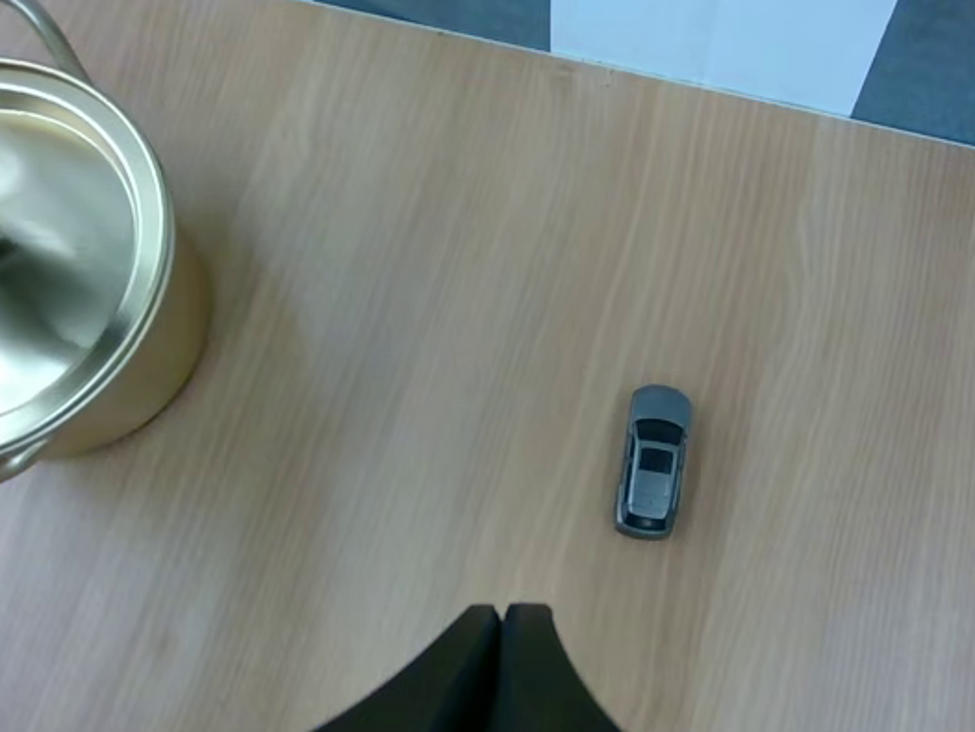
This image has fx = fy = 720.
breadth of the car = 0.024 meters
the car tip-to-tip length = 0.067 meters
